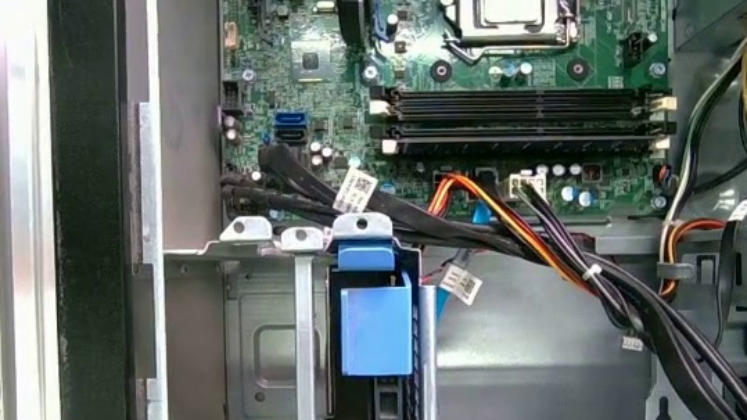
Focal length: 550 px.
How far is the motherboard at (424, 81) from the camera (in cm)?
30.0
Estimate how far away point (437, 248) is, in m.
0.27
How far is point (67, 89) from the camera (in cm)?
14.3
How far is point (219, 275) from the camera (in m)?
0.30
